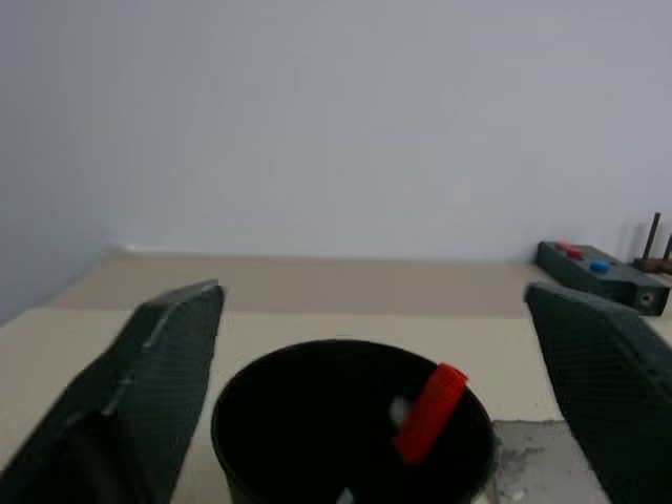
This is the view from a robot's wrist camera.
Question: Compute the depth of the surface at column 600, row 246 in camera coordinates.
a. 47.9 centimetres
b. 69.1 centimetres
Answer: b

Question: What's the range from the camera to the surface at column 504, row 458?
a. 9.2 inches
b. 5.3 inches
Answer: a

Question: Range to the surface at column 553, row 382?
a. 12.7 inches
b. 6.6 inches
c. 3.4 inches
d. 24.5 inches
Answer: c

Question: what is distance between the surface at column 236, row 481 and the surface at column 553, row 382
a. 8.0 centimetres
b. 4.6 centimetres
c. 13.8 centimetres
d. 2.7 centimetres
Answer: a

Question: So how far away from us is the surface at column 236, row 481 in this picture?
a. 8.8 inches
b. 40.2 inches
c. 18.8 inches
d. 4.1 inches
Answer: d

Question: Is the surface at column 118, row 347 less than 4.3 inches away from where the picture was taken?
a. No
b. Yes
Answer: b

